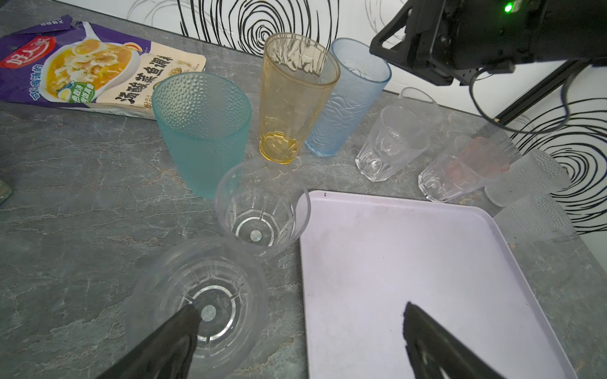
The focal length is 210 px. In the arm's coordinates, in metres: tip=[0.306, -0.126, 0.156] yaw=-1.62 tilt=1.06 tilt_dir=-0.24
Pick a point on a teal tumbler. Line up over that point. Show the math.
Teal tumbler: pixel (203, 145)
Spot straight below the gripper: (255, 323)
Error right in the image ≈ -0.070 m
Error up in the image ≈ 0.115 m
Image right, in the arm's axes = (cos(yaw), sin(yaw)) = (cos(-1.62), sin(-1.62)) = (-0.049, -0.999)
Image up, in the arm's axes = (-sin(yaw), cos(yaw)) = (0.999, -0.049)
Move = error right × image right + error up × image up = -0.070 × (-0.049, -0.999) + 0.115 × (0.999, -0.049) = (0.118, 0.064) m
Goal = tip + move = (0.306, -0.126) + (0.118, 0.064) = (0.424, -0.062) m
Distance to move = √(0.118² + 0.064²) = 0.134 m
Lined up before the move (within 0.02 m)? 0.134 ≥ 0.02, so no
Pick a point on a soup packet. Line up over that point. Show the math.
Soup packet: pixel (81, 66)
Spot straight below the gripper: (255, 323)
Error right in the image ≈ -0.258 m
Error up in the image ≈ 0.268 m
Image right, in the arm's axes = (cos(yaw), sin(yaw)) = (cos(-1.62), sin(-1.62)) = (-0.049, -0.999)
Image up, in the arm's axes = (-sin(yaw), cos(yaw)) = (0.999, -0.049)
Move = error right × image right + error up × image up = -0.258 × (-0.049, -0.999) + 0.268 × (0.999, -0.049) = (0.280, 0.245) m
Goal = tip + move = (0.306, -0.126) + (0.280, 0.245) = (0.586, 0.119) m
Distance to move = √(0.280² + 0.245²) = 0.372 m
Lined up before the move (within 0.02 m)? 0.372 ≥ 0.02, so no
